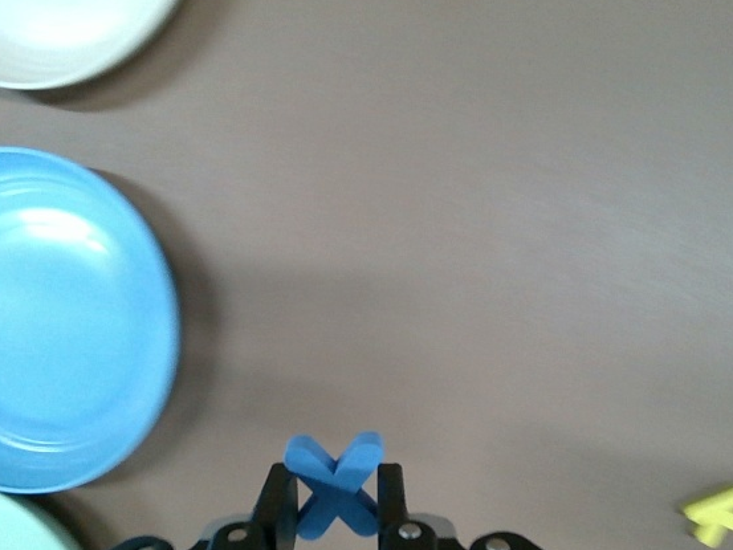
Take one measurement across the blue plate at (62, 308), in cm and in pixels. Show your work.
Real span ≈ 19.0 cm
Edges: (60, 158), (60, 489)
Span in pixels = 489 − 158 = 331 px
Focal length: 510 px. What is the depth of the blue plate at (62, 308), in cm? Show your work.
Depth = focal length × real span / span in pixels = 510 × 19.0 / 331 = 29.3 cm
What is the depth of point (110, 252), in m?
0.304
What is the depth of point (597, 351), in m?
0.277
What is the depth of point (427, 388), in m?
0.290
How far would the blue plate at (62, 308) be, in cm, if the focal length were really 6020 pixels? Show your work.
Depth = focal length × real span / span in pixels = 6020 × 19.0 / 331 = 345.6 cm
